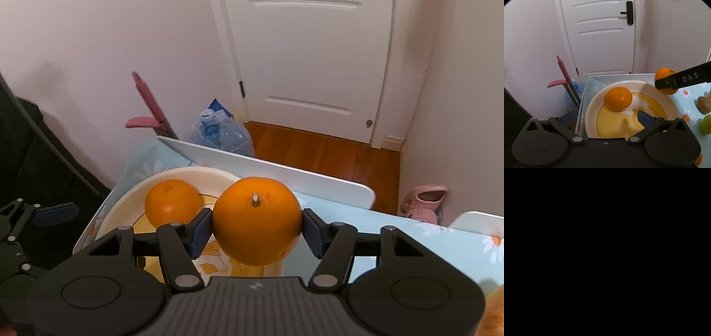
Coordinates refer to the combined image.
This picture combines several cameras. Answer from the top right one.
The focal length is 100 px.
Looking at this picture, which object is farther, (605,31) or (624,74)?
(605,31)

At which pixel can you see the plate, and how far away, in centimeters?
(652, 91), 23.0 centimeters

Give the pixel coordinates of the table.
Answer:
[691, 90]

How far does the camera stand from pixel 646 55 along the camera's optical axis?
3.613ft

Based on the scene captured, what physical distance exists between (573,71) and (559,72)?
0.355 meters

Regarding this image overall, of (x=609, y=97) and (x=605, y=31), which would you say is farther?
(x=605, y=31)

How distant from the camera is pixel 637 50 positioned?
105.4 centimetres

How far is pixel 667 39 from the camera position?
1.985 ft

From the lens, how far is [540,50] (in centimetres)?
58.3

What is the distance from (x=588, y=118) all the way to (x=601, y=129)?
0.037m

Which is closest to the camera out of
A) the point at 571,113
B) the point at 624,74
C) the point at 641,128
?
the point at 571,113

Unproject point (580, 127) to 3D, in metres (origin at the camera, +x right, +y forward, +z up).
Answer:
(-0.048, 0.166, -0.069)

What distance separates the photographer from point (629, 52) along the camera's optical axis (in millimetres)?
1083

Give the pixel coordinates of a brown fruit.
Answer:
(704, 105)

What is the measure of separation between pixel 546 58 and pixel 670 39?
3.382 ft

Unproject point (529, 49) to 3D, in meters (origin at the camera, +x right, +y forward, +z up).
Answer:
(-0.528, 0.459, 0.276)

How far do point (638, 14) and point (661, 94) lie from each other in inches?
38.50

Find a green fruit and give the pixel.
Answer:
(706,126)

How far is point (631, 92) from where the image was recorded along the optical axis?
253 millimetres

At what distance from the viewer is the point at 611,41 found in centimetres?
99.1

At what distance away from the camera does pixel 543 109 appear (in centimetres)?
63.6
